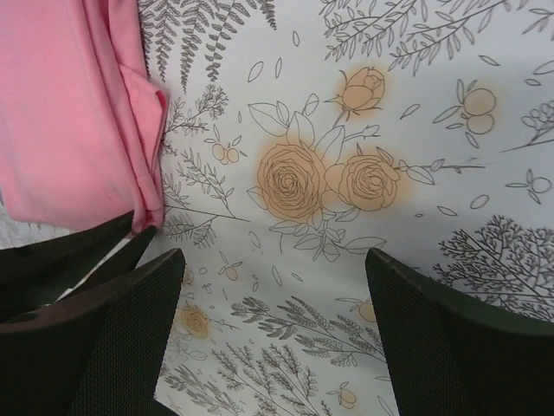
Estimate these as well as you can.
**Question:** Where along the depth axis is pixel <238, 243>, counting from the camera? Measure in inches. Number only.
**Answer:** 8.1

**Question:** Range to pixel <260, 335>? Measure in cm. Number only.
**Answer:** 21.9

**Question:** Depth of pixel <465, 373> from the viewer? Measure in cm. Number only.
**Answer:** 7.1

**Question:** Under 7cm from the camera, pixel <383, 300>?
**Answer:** Nope.

